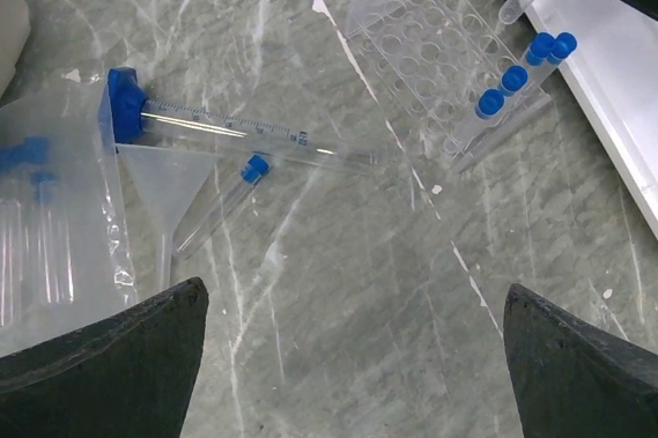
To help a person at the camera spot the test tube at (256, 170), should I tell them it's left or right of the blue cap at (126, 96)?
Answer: right
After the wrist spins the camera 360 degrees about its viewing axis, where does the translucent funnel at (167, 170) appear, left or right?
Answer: left
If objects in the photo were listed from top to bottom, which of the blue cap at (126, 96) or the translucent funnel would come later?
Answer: the translucent funnel
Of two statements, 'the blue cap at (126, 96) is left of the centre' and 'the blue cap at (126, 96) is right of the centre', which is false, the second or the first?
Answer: the second
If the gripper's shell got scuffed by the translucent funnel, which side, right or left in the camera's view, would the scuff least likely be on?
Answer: right
